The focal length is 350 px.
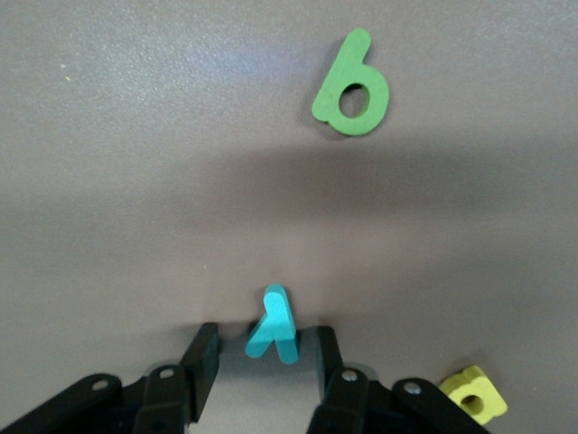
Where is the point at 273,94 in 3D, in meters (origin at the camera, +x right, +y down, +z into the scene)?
(-0.007, -0.046, 0.129)

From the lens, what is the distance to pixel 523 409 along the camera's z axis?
0.536 ft

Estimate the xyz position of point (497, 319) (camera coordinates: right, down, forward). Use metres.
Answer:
(0.090, 0.044, 0.152)

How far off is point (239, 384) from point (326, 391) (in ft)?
0.221

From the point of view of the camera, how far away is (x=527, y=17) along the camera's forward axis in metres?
0.121

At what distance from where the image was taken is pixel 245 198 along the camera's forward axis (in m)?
0.140

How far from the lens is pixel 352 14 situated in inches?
4.81

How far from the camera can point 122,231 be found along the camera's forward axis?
0.473 feet

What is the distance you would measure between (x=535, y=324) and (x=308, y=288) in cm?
10.1

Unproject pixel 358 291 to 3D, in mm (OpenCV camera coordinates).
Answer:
(29, 31, 149)

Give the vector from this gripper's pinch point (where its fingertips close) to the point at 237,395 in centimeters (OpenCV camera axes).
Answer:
(-1.4, 2.4, 0.0)

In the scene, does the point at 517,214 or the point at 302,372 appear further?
the point at 302,372

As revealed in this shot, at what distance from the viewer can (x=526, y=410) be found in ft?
0.536

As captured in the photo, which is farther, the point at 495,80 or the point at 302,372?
the point at 302,372

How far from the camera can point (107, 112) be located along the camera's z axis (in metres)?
0.132

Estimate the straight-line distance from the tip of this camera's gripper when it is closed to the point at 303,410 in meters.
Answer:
0.036

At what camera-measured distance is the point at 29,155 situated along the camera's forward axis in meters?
0.137

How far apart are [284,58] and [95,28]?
0.069 m

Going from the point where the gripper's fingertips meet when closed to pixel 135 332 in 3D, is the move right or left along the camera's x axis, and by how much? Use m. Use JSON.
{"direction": "left", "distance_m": 0.060}

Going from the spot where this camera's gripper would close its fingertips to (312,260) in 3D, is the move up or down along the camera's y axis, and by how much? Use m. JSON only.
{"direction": "up", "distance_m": 0.042}

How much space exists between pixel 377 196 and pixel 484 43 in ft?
0.215

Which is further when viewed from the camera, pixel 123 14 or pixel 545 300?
pixel 545 300

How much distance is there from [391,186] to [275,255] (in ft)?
0.178

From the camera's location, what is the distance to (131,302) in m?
0.153

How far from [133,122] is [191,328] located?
3.54 inches
